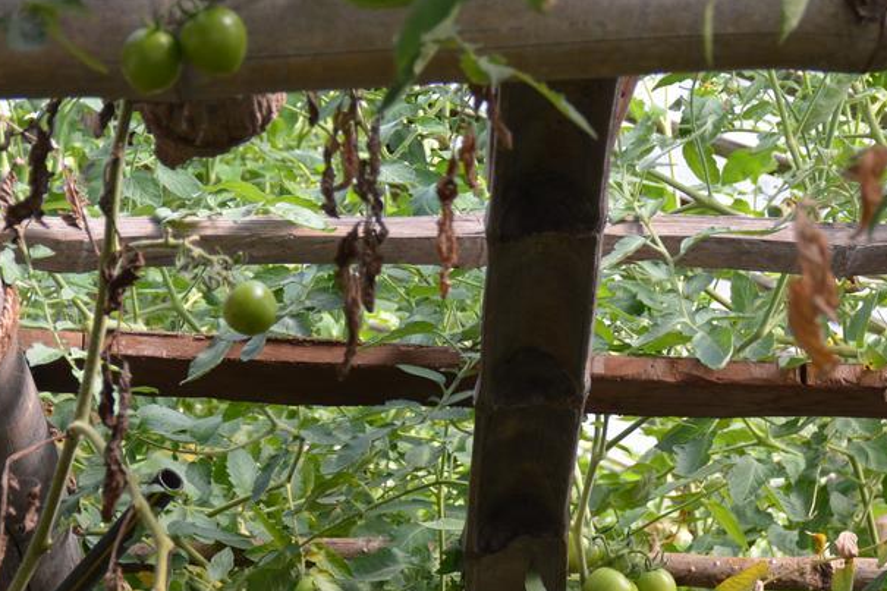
### What depth does the camera see the hanging dead foliage seen at column 811, row 292 at?
~1.71 m.

### Depth to the bamboo pole seen at column 352, row 49, please.
~2.04 m.

### What distance separates pixel column 18, row 18 from the camera?
~2.01 m.

### Identify whichever of pixel column 559, row 279 and pixel column 28, row 72 lies farther from the camera.
Pixel column 559, row 279.

### What is the distance between the camera and pixel column 538, row 333?
~2.58 m.

